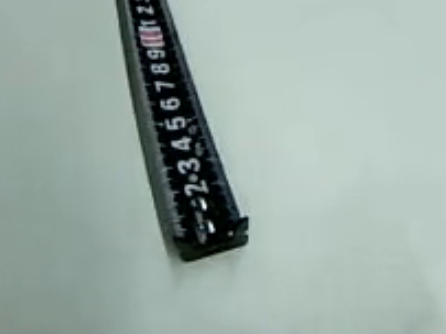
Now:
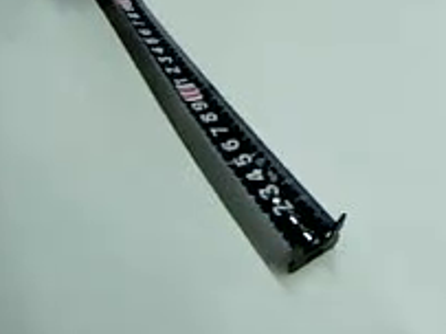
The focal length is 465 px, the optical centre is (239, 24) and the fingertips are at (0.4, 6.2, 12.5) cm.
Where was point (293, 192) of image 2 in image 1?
[212, 173]
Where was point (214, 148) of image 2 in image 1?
[149, 105]
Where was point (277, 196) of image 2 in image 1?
[196, 173]
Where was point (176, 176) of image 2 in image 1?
[118, 128]
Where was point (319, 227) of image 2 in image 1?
[225, 221]
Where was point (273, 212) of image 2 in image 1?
[184, 190]
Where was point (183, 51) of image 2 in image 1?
out of view
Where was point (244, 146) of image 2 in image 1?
[184, 108]
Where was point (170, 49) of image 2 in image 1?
out of view
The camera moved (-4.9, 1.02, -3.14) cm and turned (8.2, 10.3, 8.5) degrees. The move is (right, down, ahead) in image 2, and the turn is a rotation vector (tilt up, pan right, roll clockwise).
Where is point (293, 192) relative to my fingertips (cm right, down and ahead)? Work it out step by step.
Same point in image 1: (212, 173)
Lens distortion: significant, but it mostly cancels in the depth
With the camera's turn undone = (212, 173) rotated by (-8.2, -10.3, -8.5) degrees = (152, 264)
Shift in x = 152 - 293 = -141 px
Pixels from centre = 152 - 239 = -87 px
Depth = (focal length · move right - pixels from centre · move ahead) / shift = (465 · (-4.9) - (-87) · (-3.14)) / (-141) = (-2278.5 - 273.18) / (-141) = -2551.68 / (-141) = 18.1 cm
Right of the camera ≈ 2.2 cm
Down from the camera ≈ 6.9 cm
From the fingertips = (right, down, depth) - fingertips = (2.2, 6.9, 18.1) - (0.4, 6.2, 12.5) = (1.8, 0.7, 5.6) cm
Between the fingers? no
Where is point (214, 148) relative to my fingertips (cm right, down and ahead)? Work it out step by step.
Same point in image 1: (149, 105)
Lens distortion: small
With the camera's turn undone = (149, 105) rotated by (-8.2, -10.3, -8.5) degrees = (73, 202)
Shift in x = 73 - 214 = -141 px
Pixels from centre = 73 - 239 = -166 px
Depth = (focal length · move right - pixels from centre · move ahead) / shift = (465 · (-4.9) - (-166) · (-3.14)) / (-141) = (-2278.5 - 521.24) / (-141) = -2799.74 / (-141) = 19.9 cm
Right of the camera = (x - centre x) · depth / focal length = (214 - 239) · 19.9 / 465 = -1.1 cm
Down from the camera = (y - centre y) · depth / focal length = (148 - 24) · 19.9 / 465 = 5.3 cm
From the fingertips = (right, down, depth) - fingertips = (-1.1, 5.3, 19.9) - (0.4, 6.2, 12.5) = (-1.5, -0.9, 7.4) cm
Between the fingers? no
